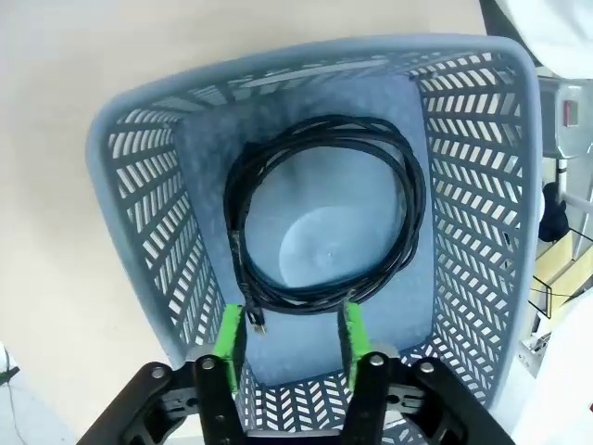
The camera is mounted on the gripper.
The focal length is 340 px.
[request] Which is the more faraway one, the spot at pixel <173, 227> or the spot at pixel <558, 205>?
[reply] The spot at pixel <558, 205> is more distant.
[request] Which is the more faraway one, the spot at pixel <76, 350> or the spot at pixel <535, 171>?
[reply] The spot at pixel <76, 350> is more distant.
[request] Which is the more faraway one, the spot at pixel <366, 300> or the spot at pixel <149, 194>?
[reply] The spot at pixel <366, 300> is more distant.
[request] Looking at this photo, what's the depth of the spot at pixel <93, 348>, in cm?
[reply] That's 29.3 centimeters.
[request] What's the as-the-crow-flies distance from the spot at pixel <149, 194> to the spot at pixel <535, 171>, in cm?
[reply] I get 21.5 centimeters.
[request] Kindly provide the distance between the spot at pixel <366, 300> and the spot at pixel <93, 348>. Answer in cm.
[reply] ~28.7 centimeters
